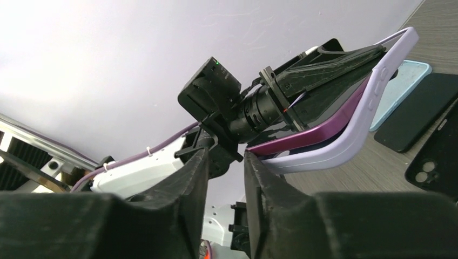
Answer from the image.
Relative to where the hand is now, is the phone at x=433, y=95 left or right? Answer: right
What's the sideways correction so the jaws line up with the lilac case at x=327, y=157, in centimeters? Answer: right by 4.9 cm
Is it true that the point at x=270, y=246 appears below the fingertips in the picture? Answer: yes
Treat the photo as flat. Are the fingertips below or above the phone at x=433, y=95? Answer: below
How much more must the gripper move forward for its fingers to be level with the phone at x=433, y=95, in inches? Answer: 8.0 in
